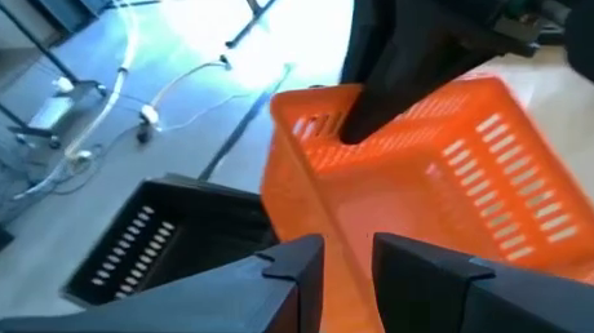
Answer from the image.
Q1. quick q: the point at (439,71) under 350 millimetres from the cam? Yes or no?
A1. yes

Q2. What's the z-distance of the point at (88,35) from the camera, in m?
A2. I'd say 4.166 metres.

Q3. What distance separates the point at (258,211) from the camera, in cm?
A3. Roughly 32.0 centimetres from the viewpoint.

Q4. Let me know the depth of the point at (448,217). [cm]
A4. The depth is 26.0 centimetres.

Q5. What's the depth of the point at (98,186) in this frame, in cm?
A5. That's 237.6 centimetres.

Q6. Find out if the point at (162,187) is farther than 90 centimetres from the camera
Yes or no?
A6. no

